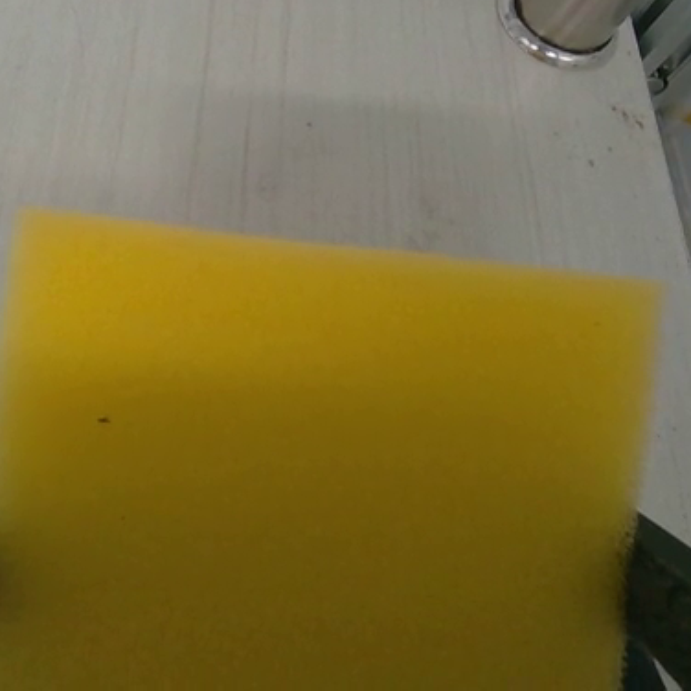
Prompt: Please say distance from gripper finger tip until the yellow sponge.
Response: 15 millimetres

